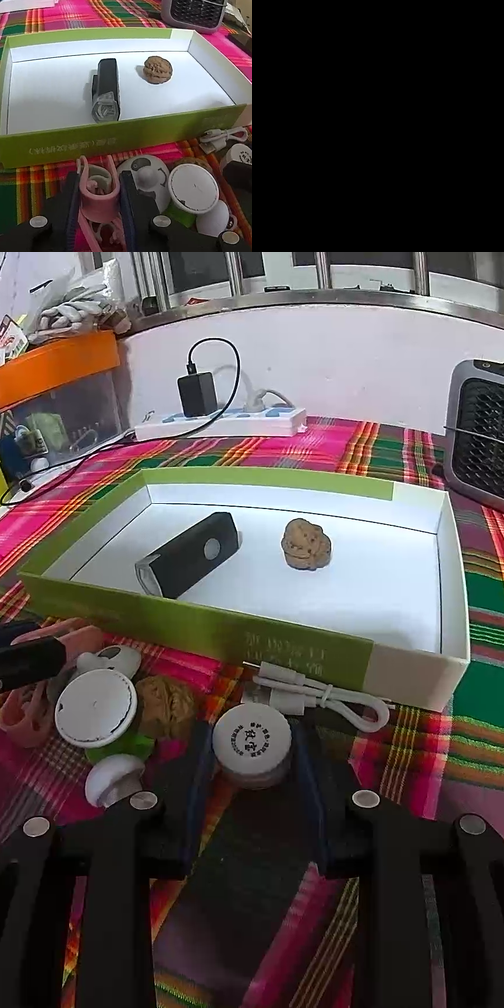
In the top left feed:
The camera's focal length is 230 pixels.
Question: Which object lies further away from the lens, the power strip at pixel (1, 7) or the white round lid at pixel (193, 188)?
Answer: power strip

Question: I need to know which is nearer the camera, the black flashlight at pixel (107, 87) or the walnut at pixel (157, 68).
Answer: black flashlight

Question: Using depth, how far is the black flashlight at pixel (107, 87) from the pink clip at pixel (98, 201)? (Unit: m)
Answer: 0.101

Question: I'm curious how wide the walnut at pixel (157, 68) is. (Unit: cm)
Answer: 3.2

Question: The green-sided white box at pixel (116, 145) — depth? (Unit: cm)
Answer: 16.1

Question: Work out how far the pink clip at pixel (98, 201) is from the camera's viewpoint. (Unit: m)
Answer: 0.106

